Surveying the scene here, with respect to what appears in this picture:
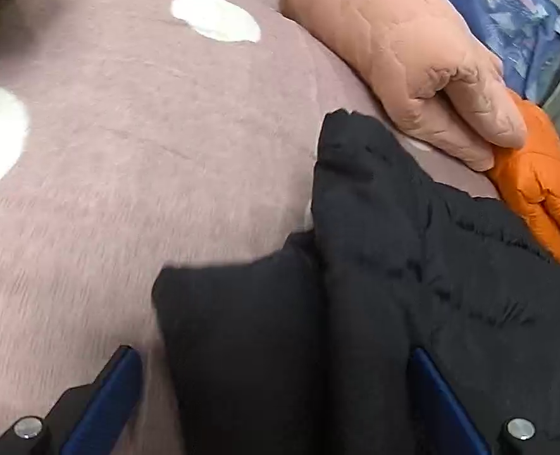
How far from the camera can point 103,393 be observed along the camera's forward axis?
0.084 m

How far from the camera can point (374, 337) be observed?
0.362 feet

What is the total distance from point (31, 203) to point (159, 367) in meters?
0.076

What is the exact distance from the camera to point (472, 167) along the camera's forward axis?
15.28 inches

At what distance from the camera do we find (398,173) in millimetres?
167

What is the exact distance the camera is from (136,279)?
0.438 ft

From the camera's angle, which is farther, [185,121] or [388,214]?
[185,121]

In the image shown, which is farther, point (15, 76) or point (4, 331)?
point (15, 76)

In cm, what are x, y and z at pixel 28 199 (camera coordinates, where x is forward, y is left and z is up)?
(12.3, 9.3, 1.1)

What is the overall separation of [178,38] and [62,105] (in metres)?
0.094

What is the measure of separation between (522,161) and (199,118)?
36.0 cm

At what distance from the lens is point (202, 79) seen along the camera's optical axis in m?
0.203

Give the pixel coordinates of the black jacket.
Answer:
(431, 286)

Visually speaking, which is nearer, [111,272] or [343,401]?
[343,401]

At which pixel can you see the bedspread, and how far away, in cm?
(83, 198), 13.6 cm

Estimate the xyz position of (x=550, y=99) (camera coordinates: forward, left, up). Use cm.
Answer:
(115.2, -101.1, 49.2)

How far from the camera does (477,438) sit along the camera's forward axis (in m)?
0.068

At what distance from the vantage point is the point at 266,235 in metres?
0.176

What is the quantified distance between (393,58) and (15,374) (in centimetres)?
29.3
